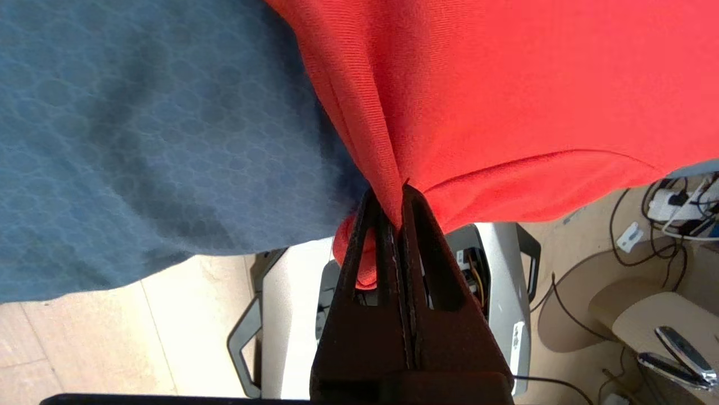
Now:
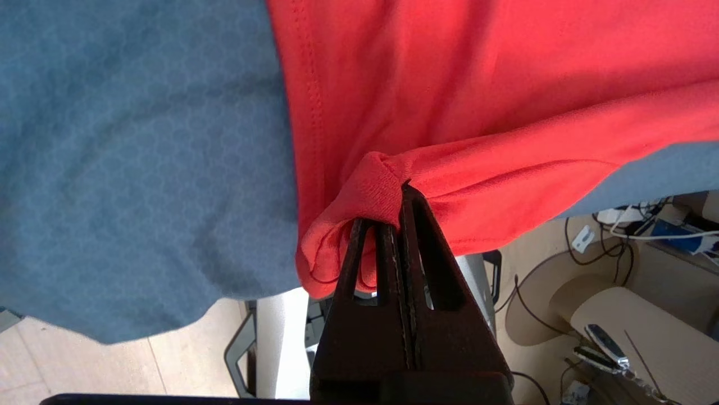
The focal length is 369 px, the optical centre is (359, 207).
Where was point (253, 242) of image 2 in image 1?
[201, 152]
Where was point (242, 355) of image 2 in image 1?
[248, 343]
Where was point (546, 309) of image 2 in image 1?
[585, 312]
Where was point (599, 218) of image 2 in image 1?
[649, 214]
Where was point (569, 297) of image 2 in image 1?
[611, 301]
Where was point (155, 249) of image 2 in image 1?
[26, 141]
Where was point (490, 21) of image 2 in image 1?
out of view
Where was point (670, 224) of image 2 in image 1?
out of view
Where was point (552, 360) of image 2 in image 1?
[591, 369]
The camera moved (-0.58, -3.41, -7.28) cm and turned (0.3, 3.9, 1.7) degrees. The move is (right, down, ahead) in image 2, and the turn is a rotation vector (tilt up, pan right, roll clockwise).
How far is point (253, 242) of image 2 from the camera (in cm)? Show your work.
In image 1: (201, 152)
Lens distortion: small
With the camera's turn undone = (201, 152) rotated by (-0.3, -3.9, -1.7) degrees = (169, 157)
Parallax in y = 157 - 242 = -85 px
Pixels from centre = 157 - 207 = -50 px
Depth = (focal length * move down - pixels from centre * move ahead) / parallax = (369 * (-3.41) - (-50) * (-7.28)) / (-85) = (-1258.29 - 364) / (-85) = -1622.29 / (-85) = 19.1 cm
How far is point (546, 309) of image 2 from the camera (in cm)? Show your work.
In image 1: (585, 312)
Lens distortion: small
With the camera's turn undone = (585, 312) rotated by (-0.3, -3.9, -1.7) degrees = (555, 304)
Parallax in x = 555 - 546 = 9 px, too small to triangulate
Depth by eye ~ 130.1 cm
